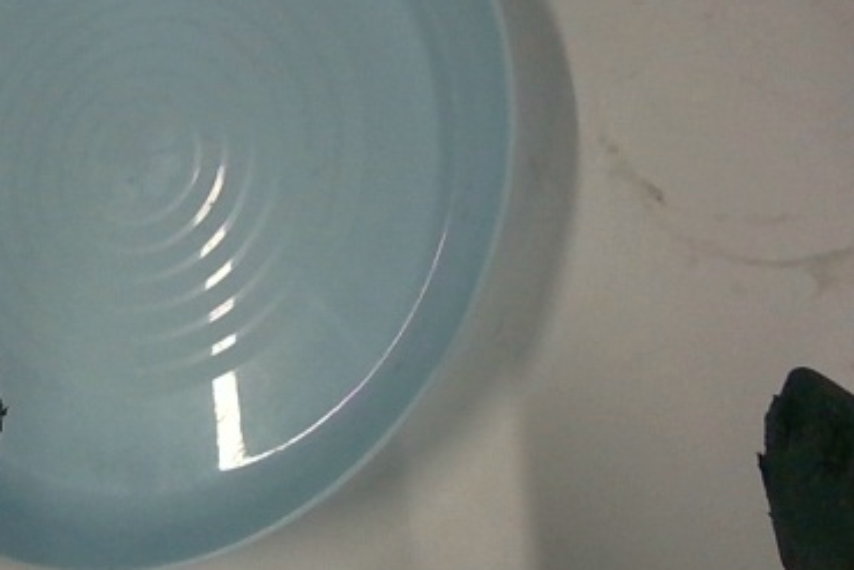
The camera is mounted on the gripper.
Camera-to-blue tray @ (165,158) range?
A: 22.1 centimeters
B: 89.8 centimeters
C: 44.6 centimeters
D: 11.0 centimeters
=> A: 22.1 centimeters
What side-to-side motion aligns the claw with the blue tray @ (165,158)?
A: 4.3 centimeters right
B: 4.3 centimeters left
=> B: 4.3 centimeters left
